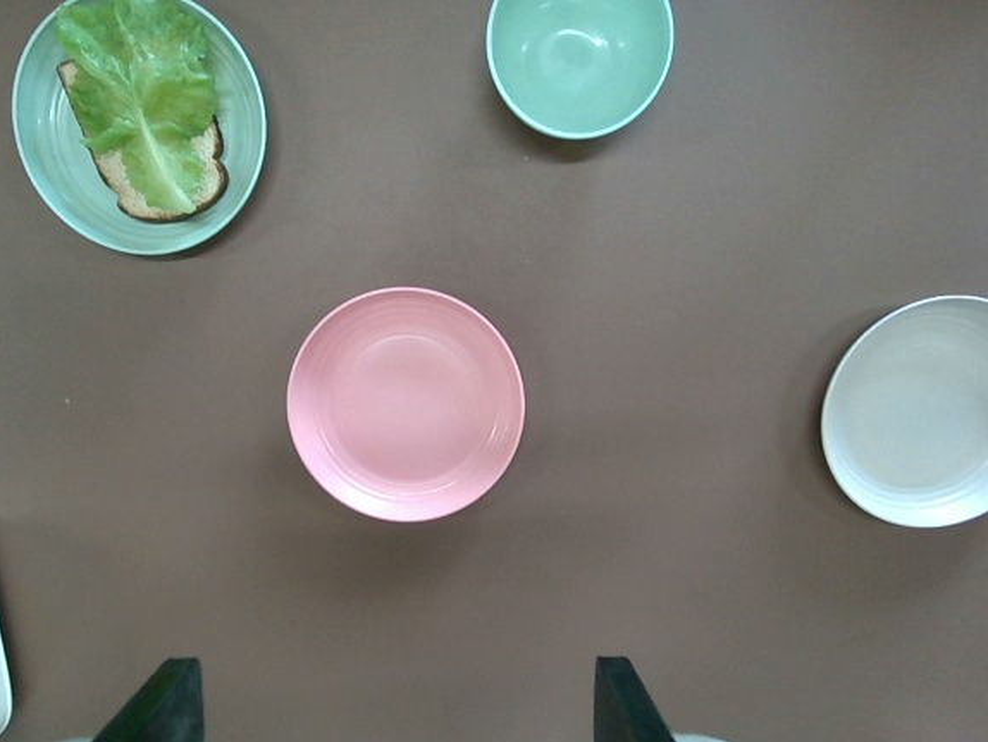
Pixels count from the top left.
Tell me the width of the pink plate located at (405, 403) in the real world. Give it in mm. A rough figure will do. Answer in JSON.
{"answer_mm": 199}
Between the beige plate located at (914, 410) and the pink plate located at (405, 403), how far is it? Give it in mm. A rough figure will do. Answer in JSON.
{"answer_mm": 434}
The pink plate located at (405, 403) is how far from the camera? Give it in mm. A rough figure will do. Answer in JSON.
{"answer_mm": 578}
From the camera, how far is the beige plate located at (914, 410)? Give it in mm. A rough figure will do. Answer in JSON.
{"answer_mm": 563}
